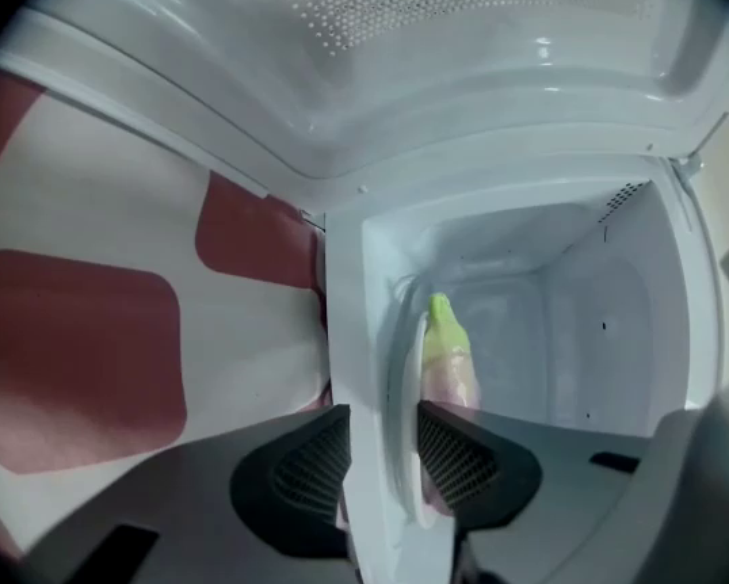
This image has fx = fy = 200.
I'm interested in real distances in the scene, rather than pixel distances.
Straight-line distance, the spot at pixel (x=351, y=255) to the spot at pixel (x=358, y=405): 9 cm.
The range from the camera to the spot at pixel (x=358, y=405) is 11 cm.
The distance of the spot at pixel (x=210, y=300) from the spot at pixel (x=523, y=182) is about 16 cm.
The straight-line distance between the spot at pixel (x=323, y=232) and the spot at pixel (x=431, y=197) is 8 cm.
